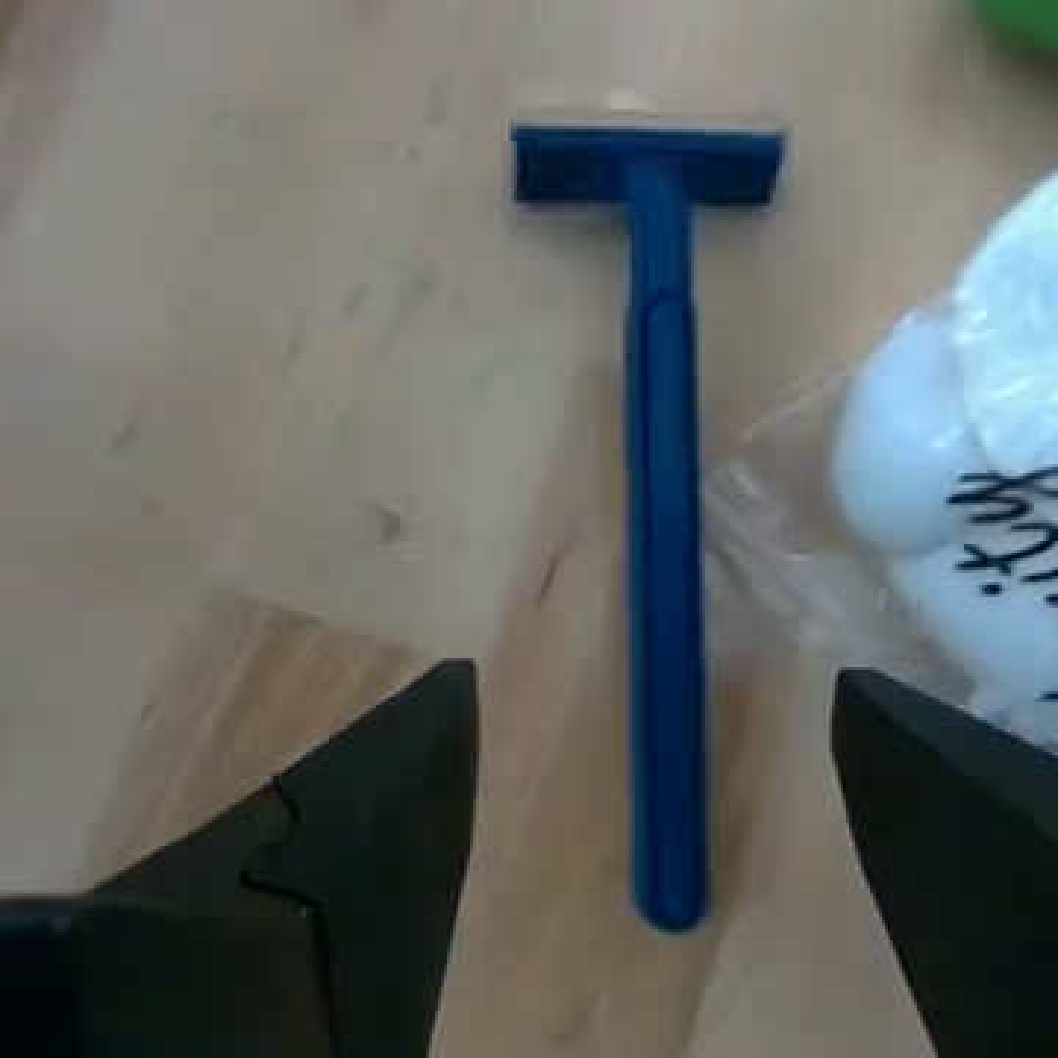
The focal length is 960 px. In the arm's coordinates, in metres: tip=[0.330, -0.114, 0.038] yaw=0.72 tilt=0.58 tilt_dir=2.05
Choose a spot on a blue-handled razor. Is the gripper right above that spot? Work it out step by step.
Blue-handled razor: pixel (659, 442)
Where the gripper would land: (623, 709)
Error right in the picture ≈ 0.004 m
Error up in the picture ≈ 0.036 m
Picture right, in the arm's axes = (cos(yaw), sin(yaw)) = (cos(0.72), sin(0.72)) = (0.752, 0.659)
Picture up, in the arm's axes = (-sin(yaw), cos(yaw)) = (-0.659, 0.752)
Move = error right * picture right + error up * picture up = 0.004 * (0.752, 0.659) + 0.036 * (-0.659, 0.752) = (-0.021, 0.030) m
Goal = tip + move = (0.330, -0.114) + (-0.021, 0.030) = (0.309, -0.084) m
Distance to move = sqrt((-0.021)^2 + 0.030^2) = 0.037 m
Lined up (within 0.02 m)? 0.037 >= 0.02, so no
